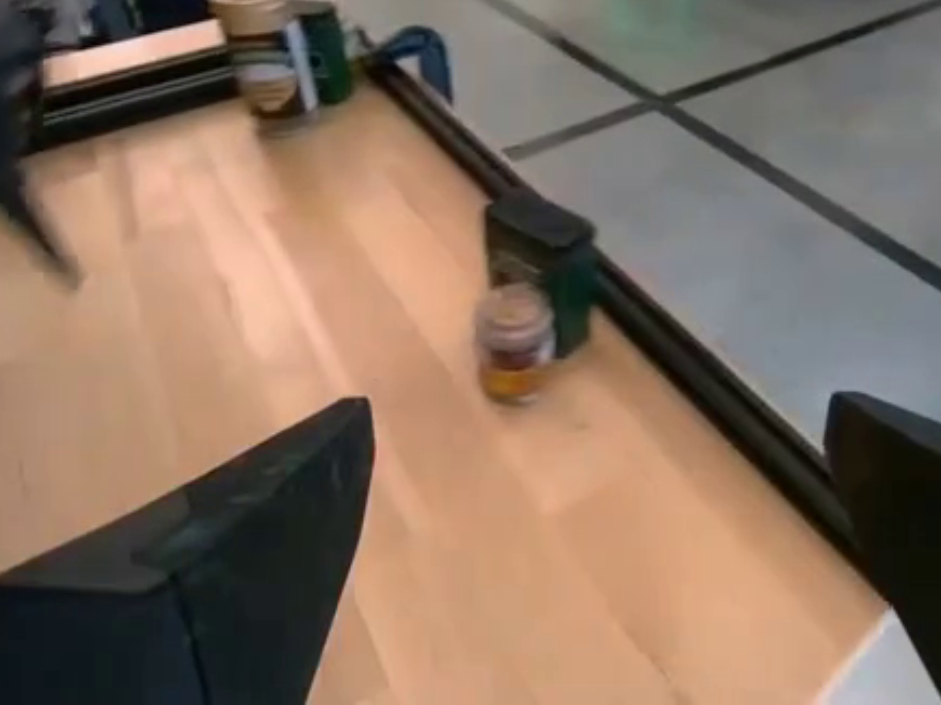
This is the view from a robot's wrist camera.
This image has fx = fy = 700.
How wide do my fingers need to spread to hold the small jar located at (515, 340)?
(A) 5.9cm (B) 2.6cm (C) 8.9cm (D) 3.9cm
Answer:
D
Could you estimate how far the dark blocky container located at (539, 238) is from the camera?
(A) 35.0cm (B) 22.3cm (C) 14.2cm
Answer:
A
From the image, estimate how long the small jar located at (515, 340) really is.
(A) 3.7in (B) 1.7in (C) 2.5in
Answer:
C
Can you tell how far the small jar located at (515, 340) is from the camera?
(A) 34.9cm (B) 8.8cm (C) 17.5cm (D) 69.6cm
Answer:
A
